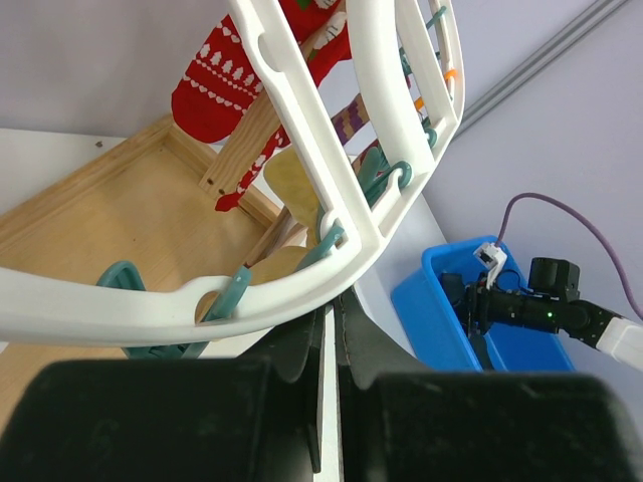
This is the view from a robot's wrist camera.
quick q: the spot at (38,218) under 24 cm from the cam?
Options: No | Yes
No
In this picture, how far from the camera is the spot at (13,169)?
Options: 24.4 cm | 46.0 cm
46.0 cm
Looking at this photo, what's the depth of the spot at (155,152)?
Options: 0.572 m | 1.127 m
0.572 m
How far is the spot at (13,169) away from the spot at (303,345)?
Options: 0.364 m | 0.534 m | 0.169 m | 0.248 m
0.534 m
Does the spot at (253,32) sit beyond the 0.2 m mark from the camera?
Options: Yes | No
No
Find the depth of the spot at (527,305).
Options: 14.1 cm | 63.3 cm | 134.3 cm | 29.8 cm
63.3 cm
